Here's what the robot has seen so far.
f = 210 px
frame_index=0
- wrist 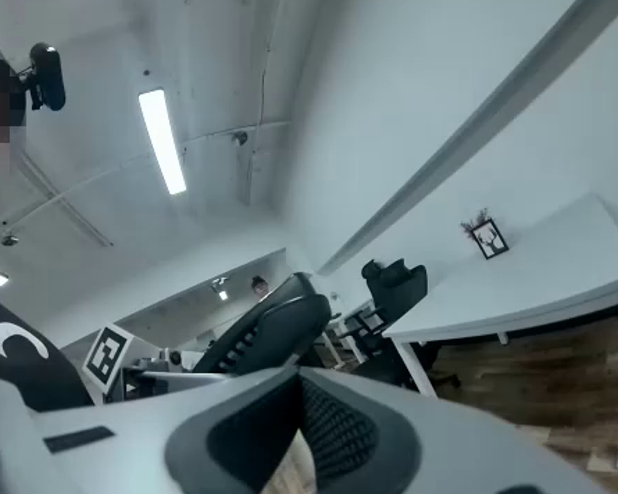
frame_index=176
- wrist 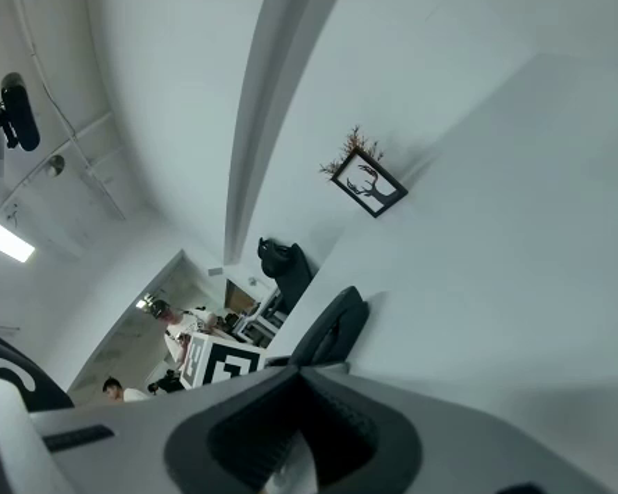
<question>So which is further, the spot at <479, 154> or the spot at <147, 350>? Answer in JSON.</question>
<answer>{"result": "spot at <147, 350>"}</answer>
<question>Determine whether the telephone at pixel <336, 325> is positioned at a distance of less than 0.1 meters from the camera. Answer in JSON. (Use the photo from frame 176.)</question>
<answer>{"result": false}</answer>
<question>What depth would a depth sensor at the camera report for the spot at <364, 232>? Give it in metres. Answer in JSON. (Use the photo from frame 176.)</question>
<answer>{"result_m": 0.69}</answer>
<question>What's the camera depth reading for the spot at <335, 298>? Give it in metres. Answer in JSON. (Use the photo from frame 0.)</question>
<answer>{"result_m": 3.02}</answer>
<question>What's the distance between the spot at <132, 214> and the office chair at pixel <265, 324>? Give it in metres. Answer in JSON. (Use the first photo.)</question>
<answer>{"result_m": 3.20}</answer>
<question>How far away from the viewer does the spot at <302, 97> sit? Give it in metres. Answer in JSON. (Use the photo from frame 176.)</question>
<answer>{"result_m": 0.76}</answer>
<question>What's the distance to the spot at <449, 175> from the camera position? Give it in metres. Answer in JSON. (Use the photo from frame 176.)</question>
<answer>{"result_m": 0.39}</answer>
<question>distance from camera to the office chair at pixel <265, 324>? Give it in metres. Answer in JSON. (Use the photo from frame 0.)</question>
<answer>{"result_m": 0.17}</answer>
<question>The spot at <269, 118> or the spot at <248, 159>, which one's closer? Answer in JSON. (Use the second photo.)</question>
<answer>{"result": "spot at <269, 118>"}</answer>
